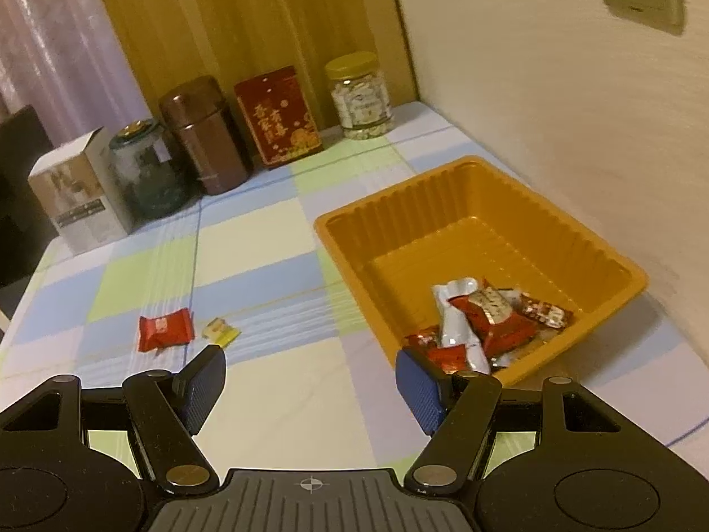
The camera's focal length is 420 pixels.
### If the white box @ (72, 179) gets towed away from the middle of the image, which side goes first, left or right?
left

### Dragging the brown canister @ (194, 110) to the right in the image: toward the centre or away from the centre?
toward the centre

